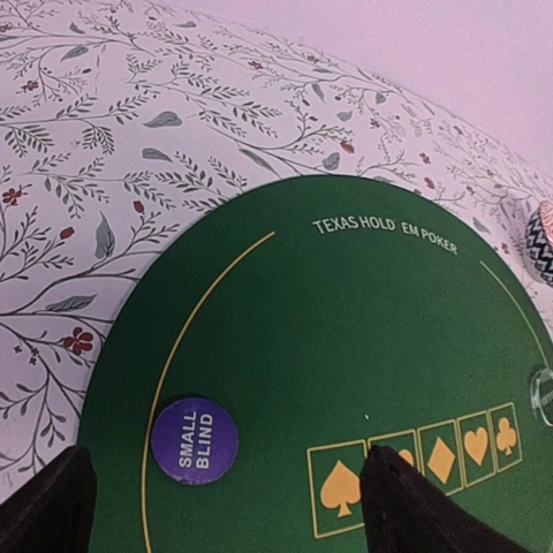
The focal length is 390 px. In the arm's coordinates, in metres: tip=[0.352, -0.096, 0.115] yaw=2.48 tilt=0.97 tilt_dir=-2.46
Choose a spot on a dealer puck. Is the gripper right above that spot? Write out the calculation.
Dealer puck: at (196, 432)
Where the gripper would land: (164, 465)
Error right in the picture ≈ 0.016 m
Error up in the picture ≈ 0.019 m
Picture right, in the arm's axes = (cos(yaw), sin(yaw)) = (cos(2.48), sin(2.48)) = (-0.789, 0.614)
Picture up, in the arm's axes = (-sin(yaw), cos(yaw)) = (-0.614, -0.789)
Move = error right × picture right + error up × picture up = 0.016 × (-0.789, 0.614) + 0.019 × (-0.614, -0.789) = (-0.024, -0.005) m
Target = tip + move = (0.352, -0.096) + (-0.024, -0.005) = (0.328, -0.101) m
Distance to move = √((-0.024)² + (-0.005)²) = 0.025 m
Lined up (within 0.02 m)? 0.025 ≥ 0.02, so no
